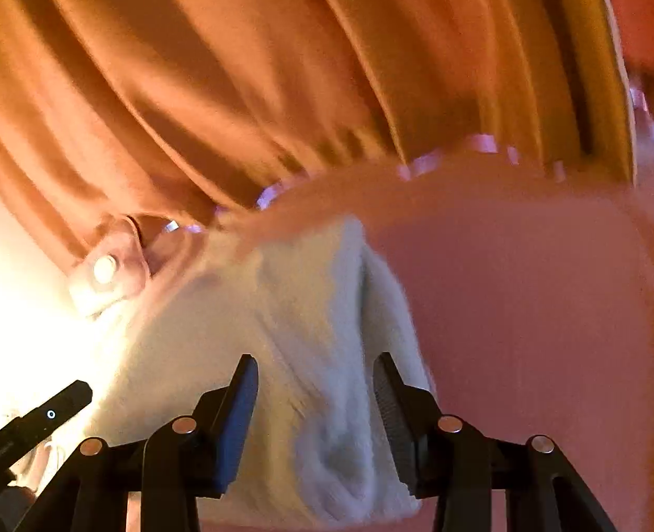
shallower of the point at (517, 188) and the point at (421, 150): the point at (517, 188)
Euclidean the point at (421, 150)–the point at (375, 160): 71 mm
nearer item, the point at (453, 354) vs the point at (209, 165): the point at (453, 354)
the point at (300, 183) camera range: 495 mm
depth reading for the point at (276, 92): 358 mm
Distance (the point at (300, 183), the point at (453, 354)): 367 mm
